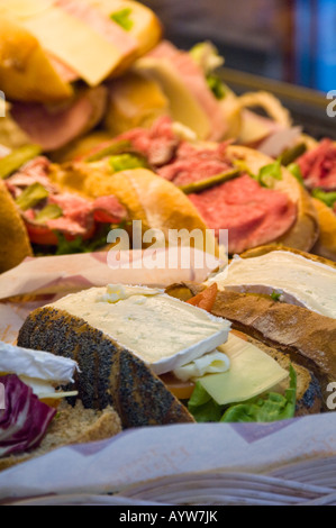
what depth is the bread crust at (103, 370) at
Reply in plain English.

I'd say 499 millimeters.

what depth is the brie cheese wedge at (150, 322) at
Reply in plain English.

I'd say 525 millimeters.

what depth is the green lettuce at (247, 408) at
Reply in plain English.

I'd say 494 millimeters.

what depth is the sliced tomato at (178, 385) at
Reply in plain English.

I'd say 501 millimeters.

